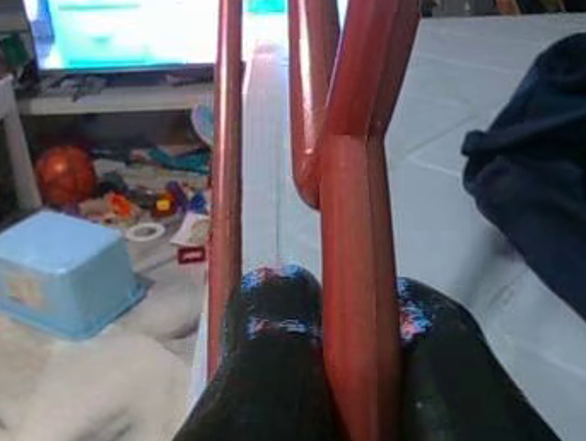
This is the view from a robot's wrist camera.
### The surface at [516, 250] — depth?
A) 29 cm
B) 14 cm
A

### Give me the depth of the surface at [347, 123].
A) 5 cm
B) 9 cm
B

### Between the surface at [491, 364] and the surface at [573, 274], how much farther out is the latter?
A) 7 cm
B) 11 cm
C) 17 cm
C

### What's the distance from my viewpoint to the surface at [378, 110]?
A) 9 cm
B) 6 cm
A

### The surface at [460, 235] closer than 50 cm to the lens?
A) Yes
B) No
A

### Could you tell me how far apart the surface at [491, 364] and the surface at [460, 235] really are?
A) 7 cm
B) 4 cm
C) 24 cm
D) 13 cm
C

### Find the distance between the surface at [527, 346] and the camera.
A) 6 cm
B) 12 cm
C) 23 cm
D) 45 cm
C

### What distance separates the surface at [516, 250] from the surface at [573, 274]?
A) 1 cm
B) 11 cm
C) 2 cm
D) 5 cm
D

